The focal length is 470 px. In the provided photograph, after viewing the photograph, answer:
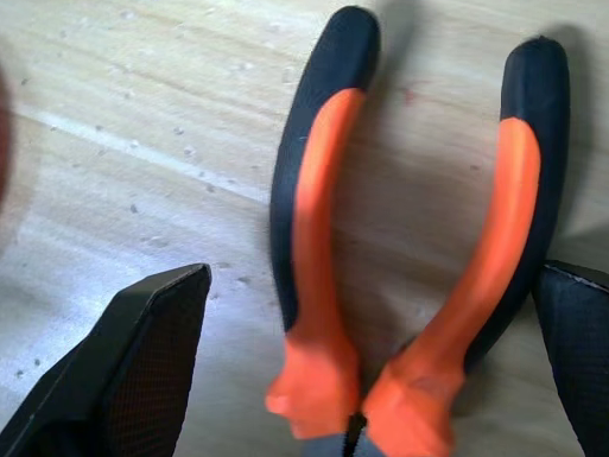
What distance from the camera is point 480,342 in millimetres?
93

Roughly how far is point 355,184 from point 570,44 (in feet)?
0.184

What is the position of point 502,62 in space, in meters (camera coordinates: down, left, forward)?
(-0.037, -0.044, 0.104)

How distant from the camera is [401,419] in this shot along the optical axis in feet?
0.311

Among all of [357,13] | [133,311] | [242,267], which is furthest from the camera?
[242,267]

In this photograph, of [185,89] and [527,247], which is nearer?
[527,247]

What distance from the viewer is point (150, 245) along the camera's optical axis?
5.01 inches

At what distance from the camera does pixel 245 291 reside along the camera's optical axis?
121 mm

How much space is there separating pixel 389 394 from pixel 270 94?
2.97 inches

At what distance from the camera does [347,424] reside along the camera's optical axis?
100mm

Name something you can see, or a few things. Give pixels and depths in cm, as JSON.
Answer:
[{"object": "pliers", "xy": [486, 267], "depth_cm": 9.3}]

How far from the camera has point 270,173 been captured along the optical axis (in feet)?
0.388

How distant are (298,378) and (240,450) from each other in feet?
0.123

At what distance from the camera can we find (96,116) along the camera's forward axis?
5.04 inches

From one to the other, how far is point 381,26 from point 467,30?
19 mm

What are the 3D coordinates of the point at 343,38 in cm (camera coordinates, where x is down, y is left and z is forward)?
(-3.9, -0.8, 9.8)

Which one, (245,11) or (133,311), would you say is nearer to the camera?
(133,311)

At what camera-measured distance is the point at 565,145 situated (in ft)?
0.300
